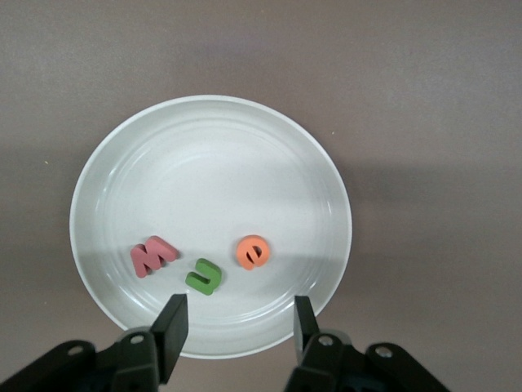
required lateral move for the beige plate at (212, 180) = Left
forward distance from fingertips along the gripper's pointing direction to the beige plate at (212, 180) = 0.08 meters
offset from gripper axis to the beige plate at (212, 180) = Left: 0.03 meters and up: 0.06 meters
